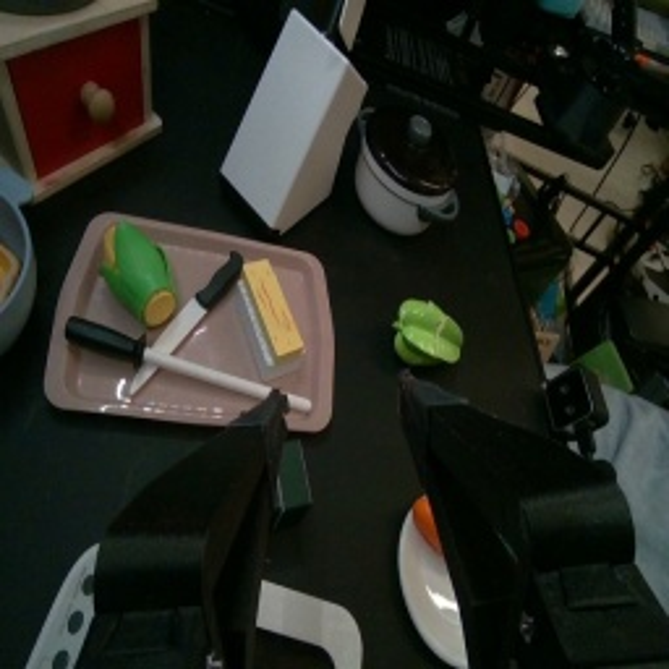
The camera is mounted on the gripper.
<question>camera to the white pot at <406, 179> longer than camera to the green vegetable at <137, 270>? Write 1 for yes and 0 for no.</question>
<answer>1</answer>
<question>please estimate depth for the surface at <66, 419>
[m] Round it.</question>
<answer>Depth: 0.30 metres.</answer>
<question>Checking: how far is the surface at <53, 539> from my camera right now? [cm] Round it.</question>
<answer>Approximately 26 centimetres.</answer>
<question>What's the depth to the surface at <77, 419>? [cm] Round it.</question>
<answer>Roughly 30 centimetres from the viewpoint.</answer>
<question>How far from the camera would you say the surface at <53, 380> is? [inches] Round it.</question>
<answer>12 inches, roughly.</answer>
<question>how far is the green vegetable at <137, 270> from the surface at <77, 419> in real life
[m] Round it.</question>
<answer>Approximately 0.09 metres.</answer>
